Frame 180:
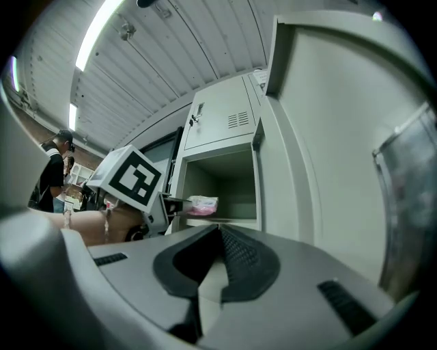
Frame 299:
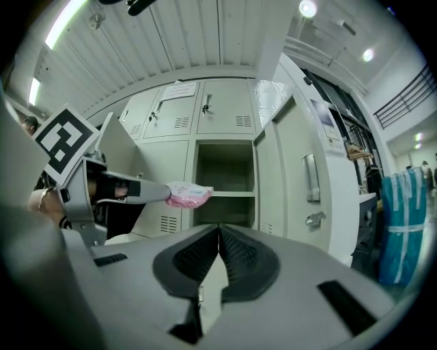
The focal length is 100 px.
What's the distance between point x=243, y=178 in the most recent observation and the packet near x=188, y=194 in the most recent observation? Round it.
approximately 26 in

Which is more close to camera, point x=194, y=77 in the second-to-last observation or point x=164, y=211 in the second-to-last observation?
point x=164, y=211 in the second-to-last observation

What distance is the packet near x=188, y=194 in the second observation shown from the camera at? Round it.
approximately 7 in

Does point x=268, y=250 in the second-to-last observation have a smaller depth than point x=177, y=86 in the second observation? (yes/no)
yes

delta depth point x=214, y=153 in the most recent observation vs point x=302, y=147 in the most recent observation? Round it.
approximately 16 in

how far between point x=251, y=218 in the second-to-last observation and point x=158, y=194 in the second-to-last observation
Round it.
approximately 22 in

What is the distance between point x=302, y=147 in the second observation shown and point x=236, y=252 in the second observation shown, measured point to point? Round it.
approximately 9 in

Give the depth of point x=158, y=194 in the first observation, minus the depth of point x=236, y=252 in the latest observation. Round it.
2 in

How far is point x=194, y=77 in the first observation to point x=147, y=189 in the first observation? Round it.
approximately 70 in

